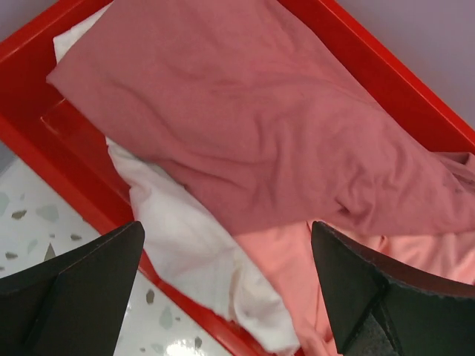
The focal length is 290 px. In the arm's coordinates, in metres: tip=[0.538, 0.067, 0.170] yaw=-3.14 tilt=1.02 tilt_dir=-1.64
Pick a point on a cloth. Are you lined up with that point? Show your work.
Cloth: at (195, 256)
Where the gripper would land if it went straight down: (217, 229)
Offset right in the picture ≈ -0.017 m
Offset up in the picture ≈ -0.021 m
Picture right, in the arm's axes = (cos(yaw), sin(yaw)) = (cos(-3.14), sin(-3.14)) = (-1.000, -0.002)
Picture up, in the arm's axes = (-sin(yaw), cos(yaw)) = (0.002, -1.000)
Move = offset right · picture right + offset up · picture up = -0.017 · (-1.000, -0.002) + (-0.021) · (0.002, -1.000) = (0.017, 0.021) m
New position = tip + move = (0.538, 0.067) + (0.017, 0.021) = (0.555, 0.088) m
Length of the move = √(0.017² + 0.021²) = 0.027 m
Lined up (within 0.02 m)? 0.027 ≥ 0.02, so no
